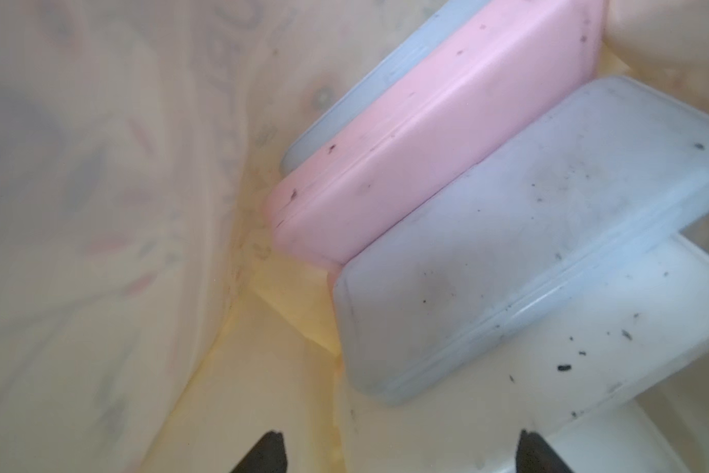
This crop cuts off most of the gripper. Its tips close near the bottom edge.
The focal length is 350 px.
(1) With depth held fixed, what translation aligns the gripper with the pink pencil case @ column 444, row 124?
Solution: 2.1 centimeters to the right and 6.3 centimeters up to line up with the pink pencil case.
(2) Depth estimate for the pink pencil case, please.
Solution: Looks like 18.1 centimeters.
